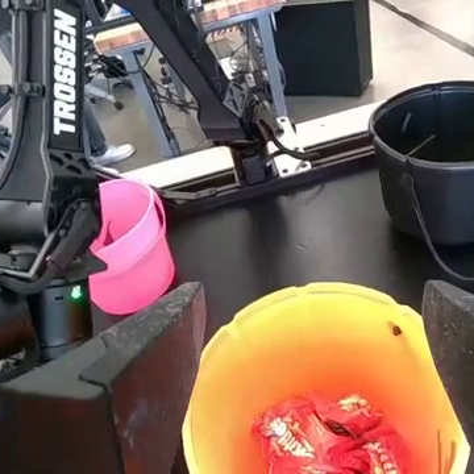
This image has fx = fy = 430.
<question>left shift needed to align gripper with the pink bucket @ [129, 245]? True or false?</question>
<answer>true</answer>
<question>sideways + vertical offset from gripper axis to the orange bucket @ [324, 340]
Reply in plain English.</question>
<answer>Move 32 mm right and 148 mm down to align with the orange bucket @ [324, 340].</answer>
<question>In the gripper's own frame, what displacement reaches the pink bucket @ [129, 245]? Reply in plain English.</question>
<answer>The TCP reaches the pink bucket @ [129, 245] after a tool-frame translation of 166 mm left, 120 mm down and 332 mm forward.</answer>
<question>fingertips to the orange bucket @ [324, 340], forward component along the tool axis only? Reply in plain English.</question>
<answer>I'd say 198 mm.</answer>
